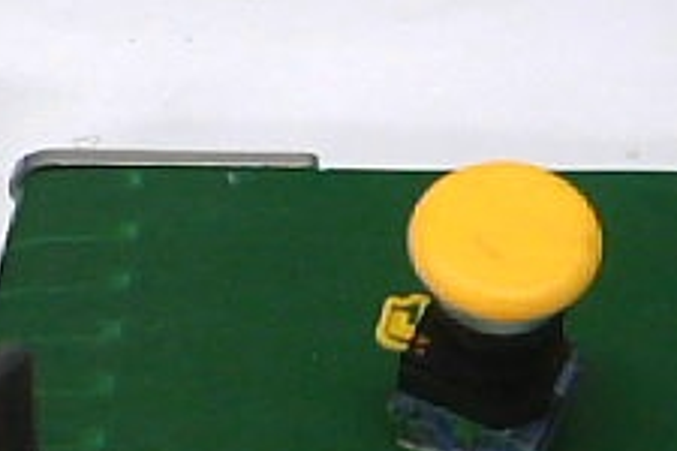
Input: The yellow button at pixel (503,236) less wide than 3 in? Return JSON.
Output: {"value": true}
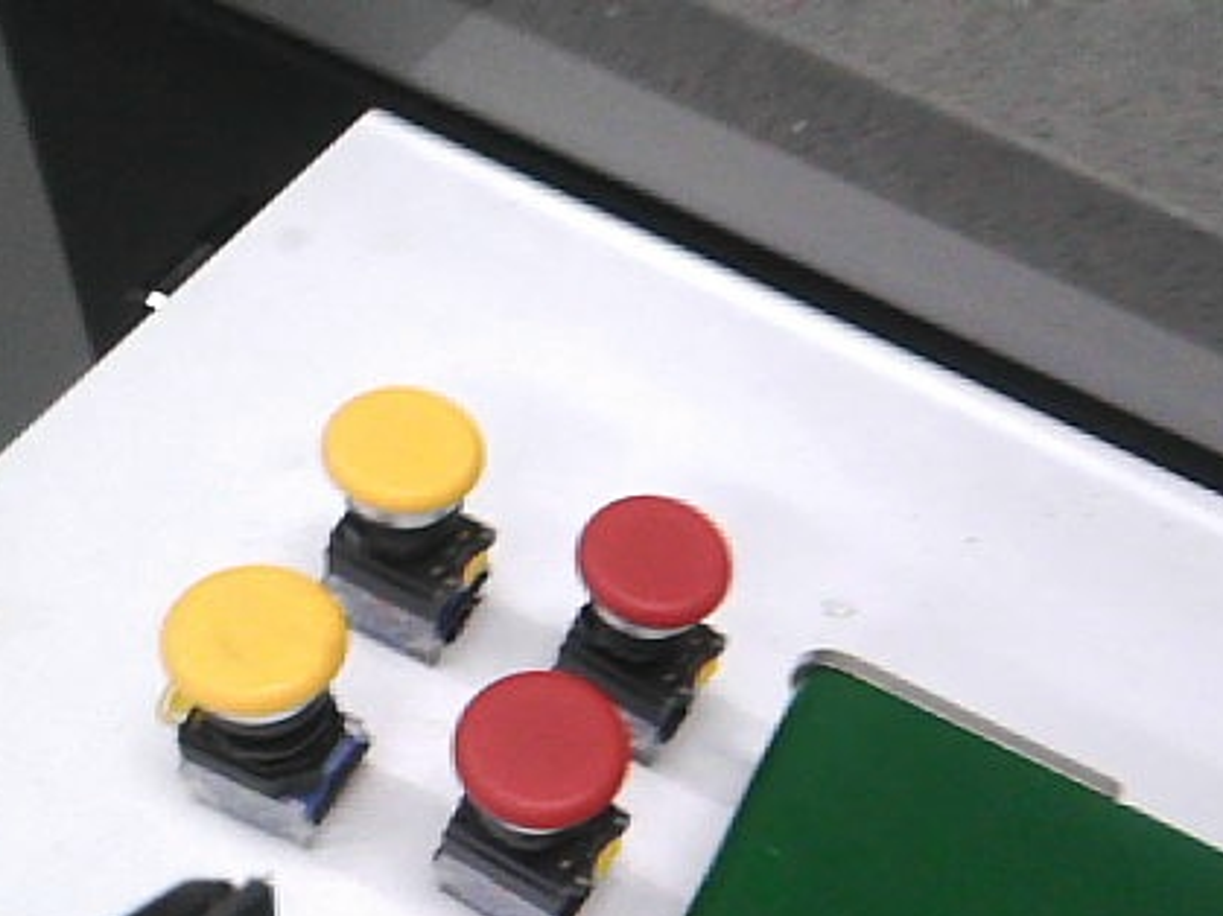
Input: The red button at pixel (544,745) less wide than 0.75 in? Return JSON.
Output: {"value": false}
